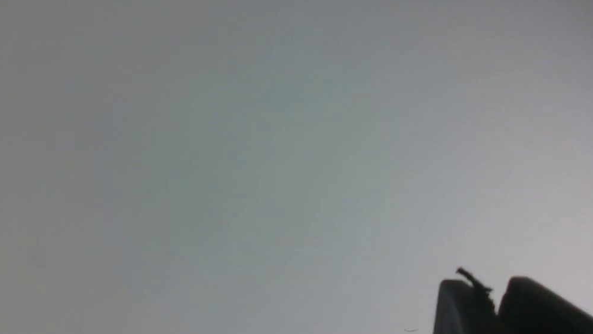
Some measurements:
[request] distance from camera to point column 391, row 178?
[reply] I'd say 39.5 cm.
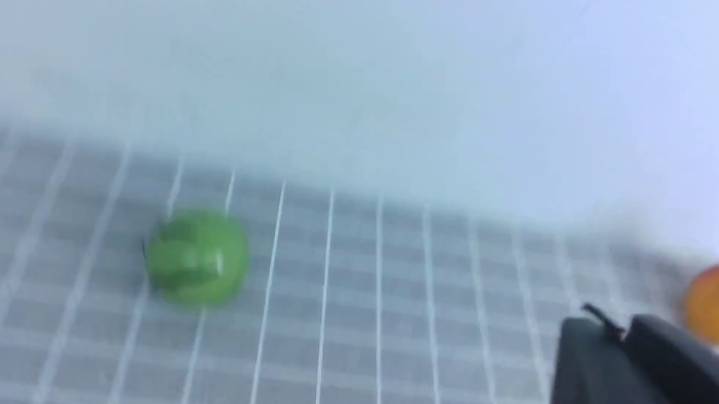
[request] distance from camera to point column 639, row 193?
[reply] I'd say 66.5 cm.
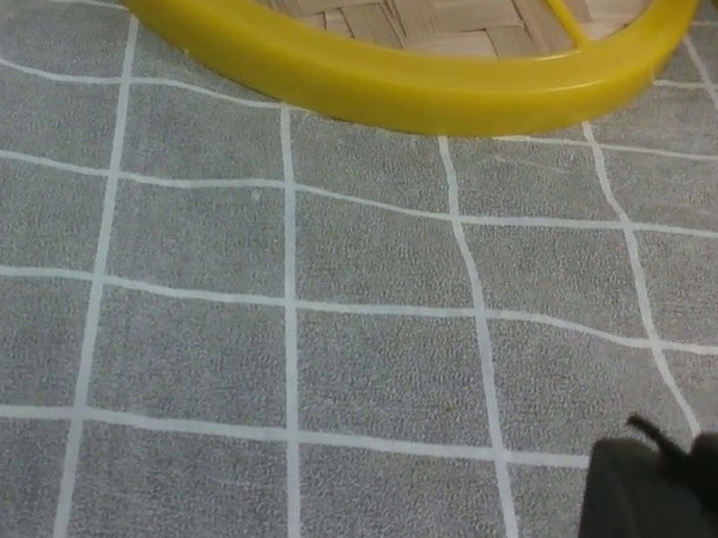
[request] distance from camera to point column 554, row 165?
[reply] I'd say 33.1 cm.
